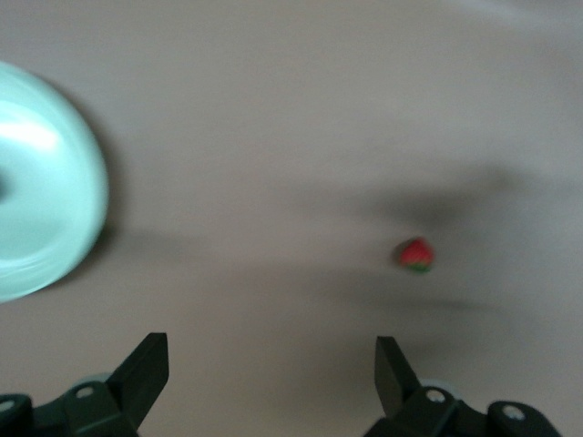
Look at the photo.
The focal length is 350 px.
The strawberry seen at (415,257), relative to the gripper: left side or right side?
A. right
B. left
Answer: A. right
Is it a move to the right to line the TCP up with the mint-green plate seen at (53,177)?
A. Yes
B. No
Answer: B. No
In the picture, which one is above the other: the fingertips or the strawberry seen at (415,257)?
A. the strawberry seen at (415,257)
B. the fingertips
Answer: A. the strawberry seen at (415,257)
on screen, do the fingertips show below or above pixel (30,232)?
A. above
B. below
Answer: B. below
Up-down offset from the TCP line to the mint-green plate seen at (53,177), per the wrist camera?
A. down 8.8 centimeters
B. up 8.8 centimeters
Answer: B. up 8.8 centimeters
